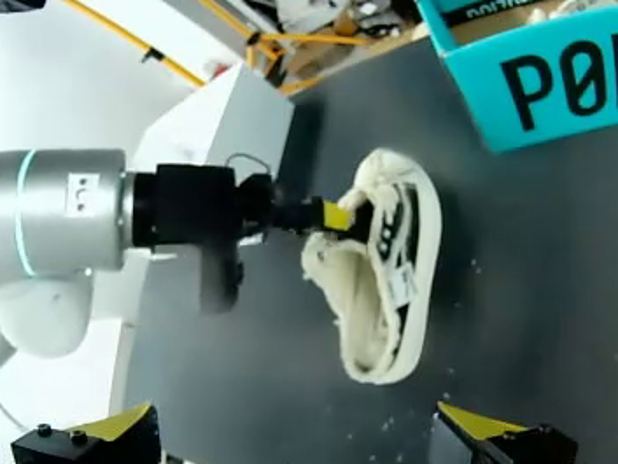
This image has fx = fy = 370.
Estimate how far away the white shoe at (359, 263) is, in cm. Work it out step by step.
Actual span ≈ 13.4 cm
Opposite edges: (304, 254), (433, 275)
Span in the image = √((433 − 304)² + (275 − 254)²) = 131 px
Depth = focal length × actual span ÷ span in the image = 370 × 13.4 ÷ 131 = 37.8 cm
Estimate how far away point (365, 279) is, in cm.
36.7
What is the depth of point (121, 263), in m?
0.25
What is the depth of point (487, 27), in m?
0.40
